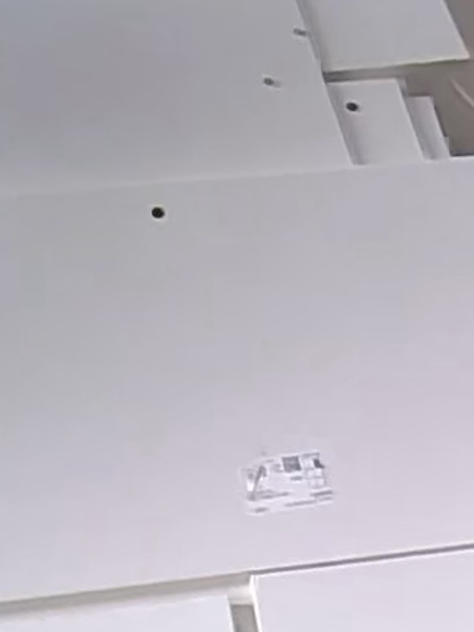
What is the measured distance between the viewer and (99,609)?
589 millimetres

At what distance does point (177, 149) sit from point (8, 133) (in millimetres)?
146

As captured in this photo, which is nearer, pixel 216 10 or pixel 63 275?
pixel 63 275

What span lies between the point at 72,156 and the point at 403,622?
1.463ft

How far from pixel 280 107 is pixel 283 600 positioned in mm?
449

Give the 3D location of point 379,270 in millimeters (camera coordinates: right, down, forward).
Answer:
(118, -37, 784)

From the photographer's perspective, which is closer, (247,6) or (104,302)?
(104,302)

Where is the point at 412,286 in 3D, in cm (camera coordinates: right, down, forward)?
(14.5, -2.3, 78.4)

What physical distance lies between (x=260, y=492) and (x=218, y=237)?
0.234m

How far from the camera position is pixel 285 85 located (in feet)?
2.872

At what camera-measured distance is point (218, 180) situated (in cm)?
77.5

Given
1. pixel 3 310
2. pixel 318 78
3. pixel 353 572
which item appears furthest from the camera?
pixel 318 78

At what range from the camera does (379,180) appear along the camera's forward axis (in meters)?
0.794

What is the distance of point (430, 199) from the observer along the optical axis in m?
0.790

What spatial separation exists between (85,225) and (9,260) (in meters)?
0.066

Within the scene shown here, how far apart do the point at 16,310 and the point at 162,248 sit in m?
0.127

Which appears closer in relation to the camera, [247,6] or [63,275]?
[63,275]

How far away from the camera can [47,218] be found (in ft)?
2.473

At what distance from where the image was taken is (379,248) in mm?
783

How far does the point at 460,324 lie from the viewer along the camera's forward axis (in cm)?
78.3

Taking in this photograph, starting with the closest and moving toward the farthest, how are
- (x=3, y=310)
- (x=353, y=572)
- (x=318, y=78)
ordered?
(x=353, y=572), (x=3, y=310), (x=318, y=78)

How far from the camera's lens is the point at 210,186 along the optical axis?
0.771 metres

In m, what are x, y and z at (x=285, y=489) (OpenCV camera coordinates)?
(0.033, 0.118, 0.630)
